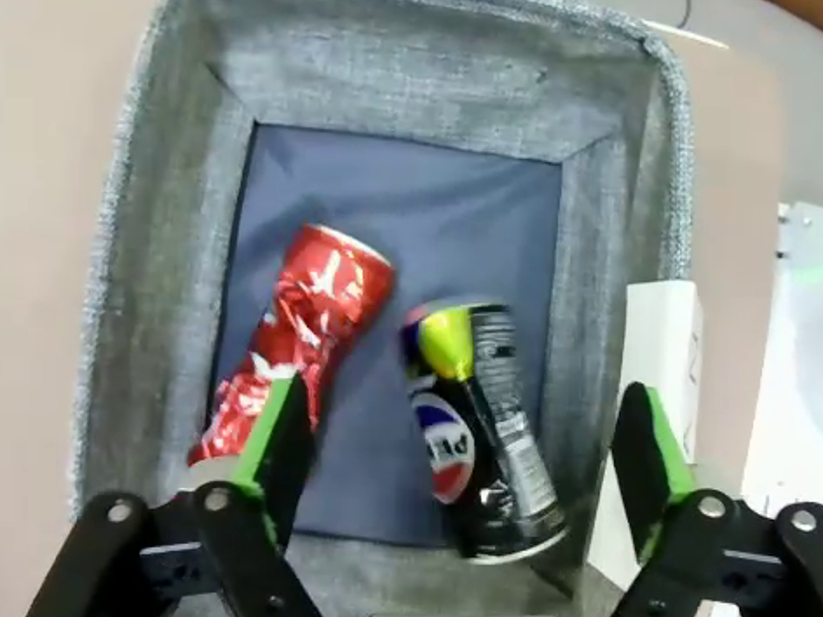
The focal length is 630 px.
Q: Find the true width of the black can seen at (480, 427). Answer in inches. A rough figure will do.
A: 2in
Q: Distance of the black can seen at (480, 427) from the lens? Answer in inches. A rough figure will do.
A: 10in
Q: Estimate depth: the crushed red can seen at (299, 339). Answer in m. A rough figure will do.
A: 0.26m
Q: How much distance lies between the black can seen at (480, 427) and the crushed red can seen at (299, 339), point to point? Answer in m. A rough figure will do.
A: 0.08m
